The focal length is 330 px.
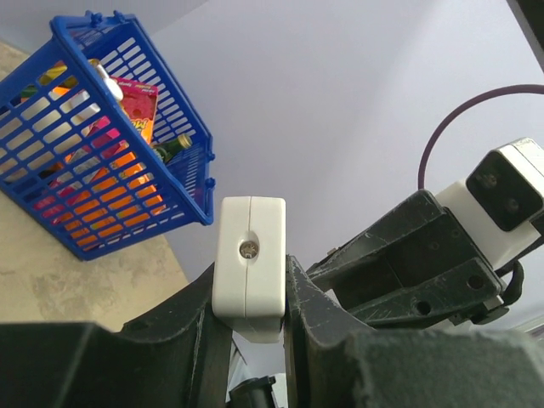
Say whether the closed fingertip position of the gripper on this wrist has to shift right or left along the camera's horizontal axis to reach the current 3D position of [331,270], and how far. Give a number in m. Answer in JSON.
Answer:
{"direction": "right", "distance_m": 0.042}

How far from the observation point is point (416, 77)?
0.749m

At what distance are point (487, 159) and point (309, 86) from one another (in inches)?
24.78

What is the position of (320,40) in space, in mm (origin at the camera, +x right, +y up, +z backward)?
(101, 385, -763)

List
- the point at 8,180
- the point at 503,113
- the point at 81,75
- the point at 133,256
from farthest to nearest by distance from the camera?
the point at 503,113, the point at 133,256, the point at 8,180, the point at 81,75

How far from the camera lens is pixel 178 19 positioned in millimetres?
790

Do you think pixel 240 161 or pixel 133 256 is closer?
pixel 133 256

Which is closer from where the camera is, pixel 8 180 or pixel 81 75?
pixel 81 75

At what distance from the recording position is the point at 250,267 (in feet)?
0.292

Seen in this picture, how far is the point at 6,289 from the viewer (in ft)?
1.193

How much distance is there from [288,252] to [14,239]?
53.1 centimetres

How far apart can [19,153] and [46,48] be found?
135 millimetres

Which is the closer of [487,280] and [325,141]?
[487,280]

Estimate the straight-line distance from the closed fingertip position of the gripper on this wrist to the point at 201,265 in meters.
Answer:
0.697

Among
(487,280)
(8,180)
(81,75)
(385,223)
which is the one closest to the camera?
(487,280)

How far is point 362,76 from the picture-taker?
75.9cm

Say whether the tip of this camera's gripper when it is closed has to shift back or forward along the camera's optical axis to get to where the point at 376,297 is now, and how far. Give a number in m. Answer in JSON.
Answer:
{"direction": "forward", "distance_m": 0.080}

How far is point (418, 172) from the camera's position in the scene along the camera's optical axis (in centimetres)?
75.5

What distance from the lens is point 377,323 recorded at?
0.189 m

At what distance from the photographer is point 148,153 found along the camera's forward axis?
389 mm

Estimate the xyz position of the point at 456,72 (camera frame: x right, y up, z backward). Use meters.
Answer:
(0.405, 0.303, -0.740)

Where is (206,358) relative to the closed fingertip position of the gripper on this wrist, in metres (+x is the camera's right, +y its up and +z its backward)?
(-0.009, -0.012, 0.069)

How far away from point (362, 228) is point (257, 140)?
0.322 metres

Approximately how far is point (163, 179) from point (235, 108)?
0.425 m

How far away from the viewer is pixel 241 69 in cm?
78.3

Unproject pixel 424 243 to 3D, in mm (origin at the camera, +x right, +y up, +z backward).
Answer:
(92, -23, -207)

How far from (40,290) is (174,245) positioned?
413 mm
